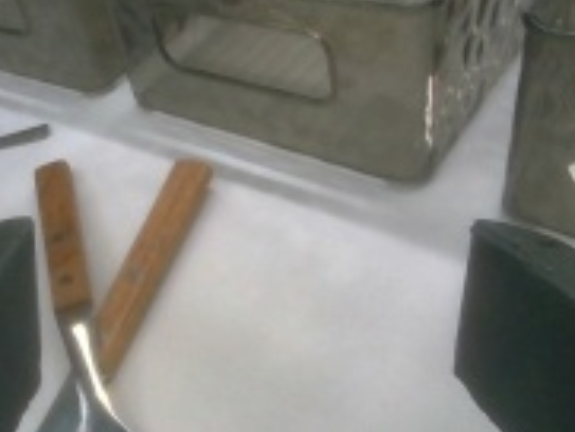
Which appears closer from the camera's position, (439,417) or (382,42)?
(439,417)

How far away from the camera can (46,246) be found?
24.8 centimetres

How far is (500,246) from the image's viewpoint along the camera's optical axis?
3.76 inches

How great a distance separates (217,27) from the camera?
27.6cm

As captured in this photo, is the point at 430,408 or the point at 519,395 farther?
the point at 430,408

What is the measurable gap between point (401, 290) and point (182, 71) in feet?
0.438

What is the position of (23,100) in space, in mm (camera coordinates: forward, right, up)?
(354, -141, 62)

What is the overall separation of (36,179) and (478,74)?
0.612 feet

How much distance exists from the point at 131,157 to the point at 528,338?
0.243m

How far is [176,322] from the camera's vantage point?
0.239 metres

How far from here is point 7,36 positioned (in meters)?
0.346

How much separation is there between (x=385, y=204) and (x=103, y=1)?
168 mm

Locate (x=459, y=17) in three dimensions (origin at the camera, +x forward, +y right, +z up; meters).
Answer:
(0.245, 0.057, 0.068)

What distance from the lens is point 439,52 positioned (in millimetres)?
241

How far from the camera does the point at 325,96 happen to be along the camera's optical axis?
0.272 m

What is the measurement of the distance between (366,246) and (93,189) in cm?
12.1

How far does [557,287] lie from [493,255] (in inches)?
0.50

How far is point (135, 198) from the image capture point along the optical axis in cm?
28.8

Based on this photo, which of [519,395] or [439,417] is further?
[439,417]

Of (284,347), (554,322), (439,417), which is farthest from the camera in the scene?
(284,347)

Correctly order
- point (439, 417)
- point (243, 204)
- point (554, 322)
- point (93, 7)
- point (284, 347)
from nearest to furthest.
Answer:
point (554, 322) → point (439, 417) → point (284, 347) → point (243, 204) → point (93, 7)

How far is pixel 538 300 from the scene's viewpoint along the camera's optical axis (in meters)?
0.088

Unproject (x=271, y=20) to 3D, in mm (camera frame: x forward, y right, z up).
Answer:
(249, -7, 70)
